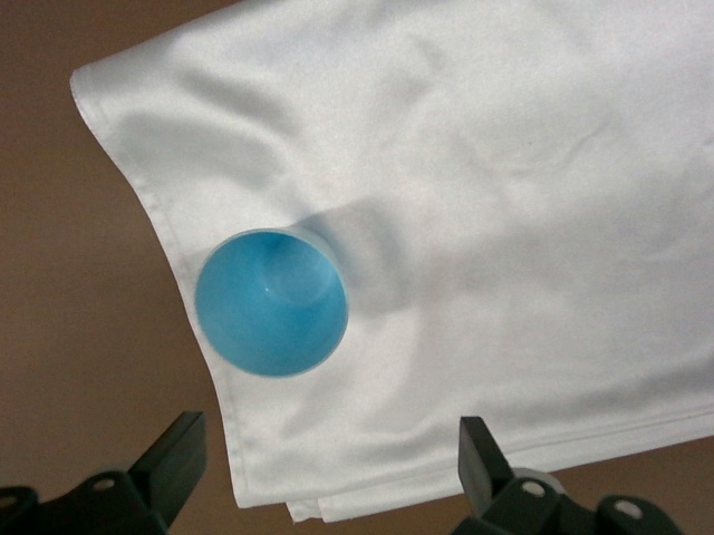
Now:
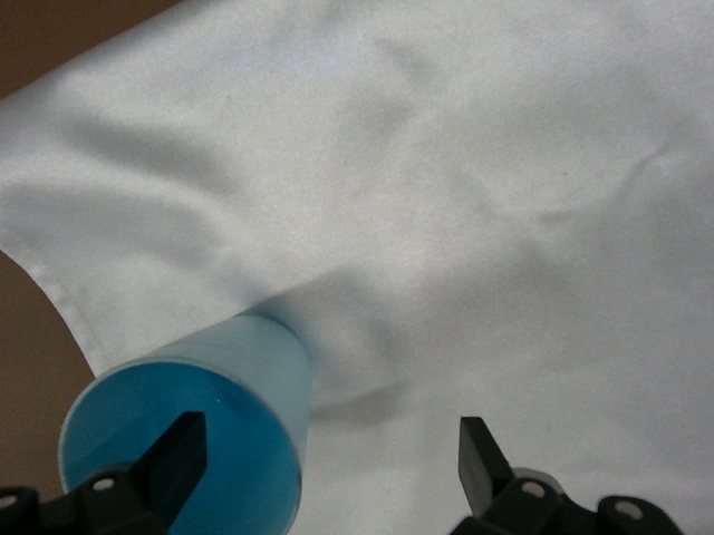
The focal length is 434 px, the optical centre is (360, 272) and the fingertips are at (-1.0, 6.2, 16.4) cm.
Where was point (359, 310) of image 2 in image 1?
[378, 229]
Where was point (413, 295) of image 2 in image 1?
[417, 221]
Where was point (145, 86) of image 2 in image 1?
[238, 49]
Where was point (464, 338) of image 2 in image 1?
[450, 255]
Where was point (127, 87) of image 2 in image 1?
[225, 49]
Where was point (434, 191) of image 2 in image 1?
[439, 147]
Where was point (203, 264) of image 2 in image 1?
[266, 186]
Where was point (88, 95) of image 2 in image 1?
[196, 52]
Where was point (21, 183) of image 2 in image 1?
[142, 113]
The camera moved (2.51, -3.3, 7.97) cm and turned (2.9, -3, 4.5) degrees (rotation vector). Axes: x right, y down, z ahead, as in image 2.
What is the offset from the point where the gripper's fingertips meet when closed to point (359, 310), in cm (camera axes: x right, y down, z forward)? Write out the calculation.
Same point in image 1: (378, 229)
Lens distortion: small
Corrected for the turn = (378, 229) rotated by (-2.9, 3, -4.5) degrees = (398, 249)
Shift in y = 249 − 310 = -61 px
Pixels from centre = 249 − 272 = -23 px
Depth = (focal length × move down − pixels from centre × move ahead) ÷ shift = (434 × (-3.3) − (-23) × 7.97) ÷ (-61) = (-1432.2 − (-183.31)) ÷ (-61) = -1248.89 ÷ (-61) = 20.5 cm
Right of the camera = (x − centre x) × depth ÷ focal length = (359 − 360) × 20.5 ÷ 434 = 0.0 cm
Down from the camera = (y − centre y) × depth ÷ focal length = (310 − 272) × 20.5 ÷ 434 = 1.8 cm
From the fingertips = (right, down, depth) − fingertips = (0.0, 1.8, 20.5) − (-1.0, 6.2, 16.4) = (1.0, -4.4, 4.1) cm
Between the fingers? no
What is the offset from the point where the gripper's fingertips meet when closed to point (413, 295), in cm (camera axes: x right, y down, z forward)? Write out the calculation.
Same point in image 1: (417, 221)
Lens distortion: small
Corrected for the turn = (417, 221) rotated by (-2.9, 3, -4.5) degrees = (437, 238)
Shift in y = 238 − 295 = -57 px
Pixels from centre = 238 − 272 = -34 px
Depth = (focal length × move down − pixels from centre × move ahead) ÷ shift = (434 × (-3.3) − (-34) × 7.97) ÷ (-57) = (-1432.2 − (-270.98)) ÷ (-57) = -1161.22 ÷ (-57) = 20.4 cm
Right of the camera = (x − centre x) × depth ÷ focal length = (413 − 360) × 20.4 ÷ 434 = 2.5 cm
Down from the camera = (y − centre y) × depth ÷ focal length = (295 − 272) × 20.4 ÷ 434 = 1.1 cm
From the fingertips = (right, down, depth) − fingertips = (2.5, 1.1, 20.4) − (-1.0, 6.2, 16.4) = (3.5, -5.1, 4.0) cm
Between the fingers? no
